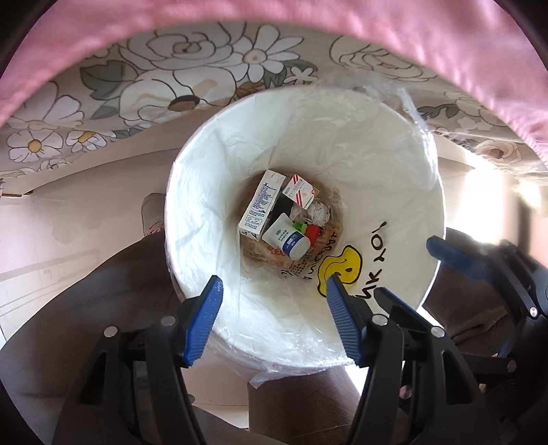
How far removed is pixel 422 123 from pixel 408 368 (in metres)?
0.169

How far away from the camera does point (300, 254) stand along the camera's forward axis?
14.66 inches

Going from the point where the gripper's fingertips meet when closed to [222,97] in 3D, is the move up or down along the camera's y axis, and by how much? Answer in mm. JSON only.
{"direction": "up", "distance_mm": 136}

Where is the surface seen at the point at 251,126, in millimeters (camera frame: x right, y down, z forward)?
(-22, -90, 172)

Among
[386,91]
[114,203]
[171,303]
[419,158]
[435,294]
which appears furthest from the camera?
[114,203]

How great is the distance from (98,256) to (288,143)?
1.786ft

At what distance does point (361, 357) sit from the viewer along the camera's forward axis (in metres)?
0.063

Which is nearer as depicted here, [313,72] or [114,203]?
[313,72]

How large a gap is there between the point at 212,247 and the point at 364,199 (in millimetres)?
226

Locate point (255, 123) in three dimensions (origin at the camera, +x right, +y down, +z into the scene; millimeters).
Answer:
(-18, -92, 170)

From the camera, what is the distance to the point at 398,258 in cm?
22.0

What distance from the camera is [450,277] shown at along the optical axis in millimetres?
209

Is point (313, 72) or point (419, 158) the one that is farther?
point (419, 158)

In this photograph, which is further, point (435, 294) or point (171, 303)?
point (435, 294)

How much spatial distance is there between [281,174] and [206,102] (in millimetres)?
257

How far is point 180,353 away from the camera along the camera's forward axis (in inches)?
2.37

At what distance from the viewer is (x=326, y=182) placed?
370 mm

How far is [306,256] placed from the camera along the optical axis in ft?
1.276

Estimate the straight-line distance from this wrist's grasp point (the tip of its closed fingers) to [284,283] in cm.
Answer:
18.4

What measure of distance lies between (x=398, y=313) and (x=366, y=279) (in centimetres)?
17.3

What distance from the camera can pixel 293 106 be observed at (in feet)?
0.520

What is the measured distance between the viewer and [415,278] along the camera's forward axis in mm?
182

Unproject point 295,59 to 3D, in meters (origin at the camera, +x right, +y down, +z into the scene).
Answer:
(0.012, -0.110, 0.105)

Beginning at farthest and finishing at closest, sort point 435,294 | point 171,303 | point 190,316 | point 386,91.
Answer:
point 435,294 > point 171,303 > point 386,91 > point 190,316

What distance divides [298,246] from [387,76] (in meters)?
0.297

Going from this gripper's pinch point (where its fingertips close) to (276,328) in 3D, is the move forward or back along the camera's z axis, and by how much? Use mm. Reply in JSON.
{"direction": "forward", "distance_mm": 63}

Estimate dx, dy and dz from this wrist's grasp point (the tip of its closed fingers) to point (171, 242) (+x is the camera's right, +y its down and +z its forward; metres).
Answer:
(-0.074, -0.024, 0.004)
